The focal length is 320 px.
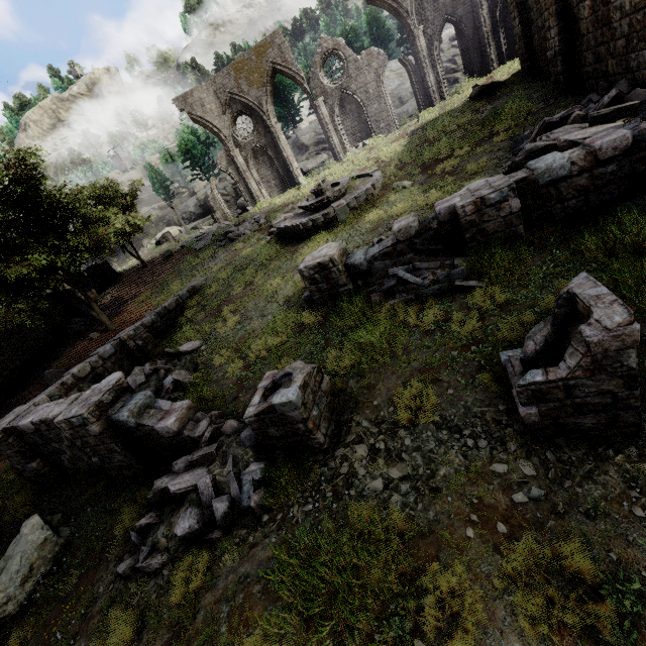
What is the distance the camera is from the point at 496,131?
45.8 feet

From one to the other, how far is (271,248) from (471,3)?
20928mm

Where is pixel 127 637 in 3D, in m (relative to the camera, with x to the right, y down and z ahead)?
(-2.94, 4.73, 4.86)

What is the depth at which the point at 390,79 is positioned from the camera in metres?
34.9

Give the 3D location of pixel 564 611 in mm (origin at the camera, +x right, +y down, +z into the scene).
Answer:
(2460, 2933, 3287)

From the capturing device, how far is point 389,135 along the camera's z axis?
912 inches

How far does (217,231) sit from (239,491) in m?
24.4

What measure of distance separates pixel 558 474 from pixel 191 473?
6410mm

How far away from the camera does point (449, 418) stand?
5.62 meters

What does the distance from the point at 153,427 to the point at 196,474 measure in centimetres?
186

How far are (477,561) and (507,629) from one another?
0.62 meters

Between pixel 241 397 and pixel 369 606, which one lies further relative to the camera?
pixel 241 397

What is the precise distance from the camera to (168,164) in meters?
64.6

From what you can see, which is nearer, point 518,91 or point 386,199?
point 386,199

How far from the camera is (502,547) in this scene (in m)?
3.86

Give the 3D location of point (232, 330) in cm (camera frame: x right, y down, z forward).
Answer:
(-351, 29, 1254)

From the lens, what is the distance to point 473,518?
169 inches

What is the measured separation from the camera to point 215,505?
577 centimetres

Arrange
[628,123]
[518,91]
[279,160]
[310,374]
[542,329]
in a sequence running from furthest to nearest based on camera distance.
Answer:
1. [279,160]
2. [518,91]
3. [628,123]
4. [310,374]
5. [542,329]

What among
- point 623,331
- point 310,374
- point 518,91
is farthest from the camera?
point 518,91

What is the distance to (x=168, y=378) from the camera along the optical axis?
36.3 feet

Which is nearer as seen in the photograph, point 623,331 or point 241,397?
point 623,331

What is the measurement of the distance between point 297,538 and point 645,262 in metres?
7.45
